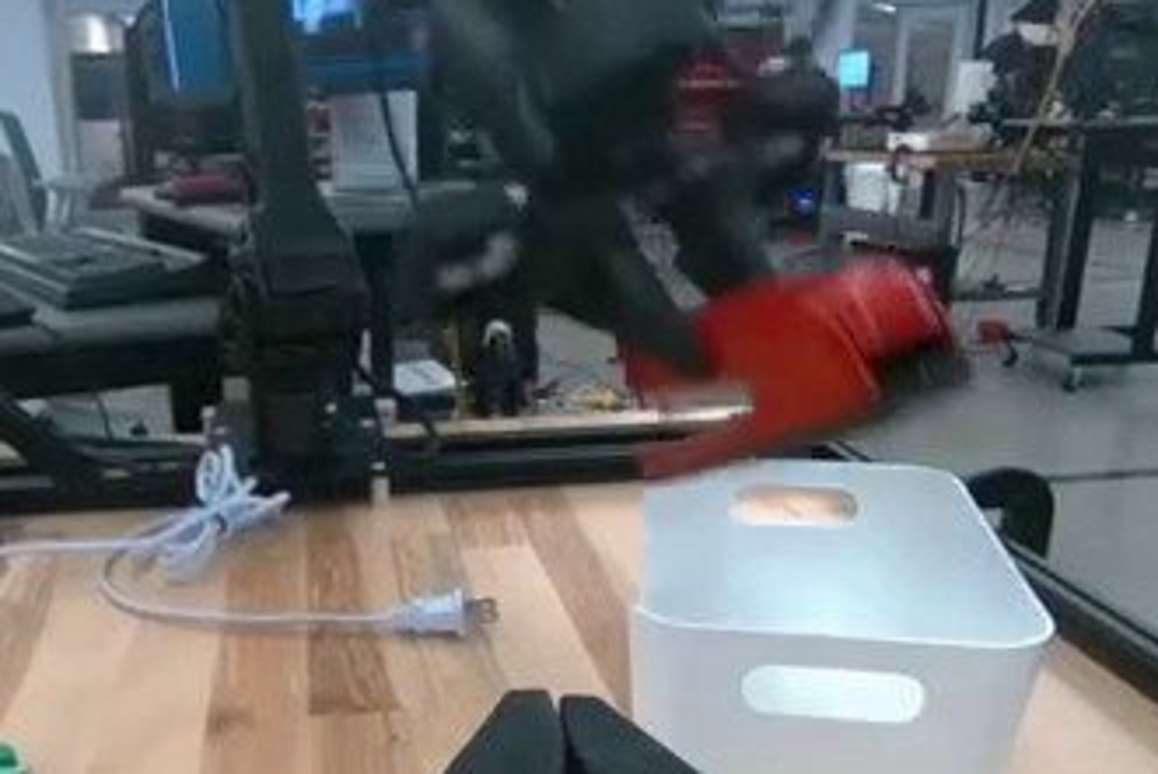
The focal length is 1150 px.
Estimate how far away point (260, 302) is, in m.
0.689
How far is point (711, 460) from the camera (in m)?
0.419
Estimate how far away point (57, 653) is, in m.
0.549
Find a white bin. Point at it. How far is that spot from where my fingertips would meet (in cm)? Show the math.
Where the fingertips would meet: pixel (564, 748), depth ~ 10.9 cm
White bin: pixel (841, 639), depth ~ 37.4 cm
Ahead = object depth - fingertip depth = 37.4 - 10.9 = 26.5 cm
Right of the fingertips ~ 11.6 cm
Down from the fingertips ~ 1.0 cm
Total distance = sqrt(ahead**2 + right**2 + down**2) = sqrt(26.5**2 + 11.6**2 + 1.0**2) = 28.9 cm
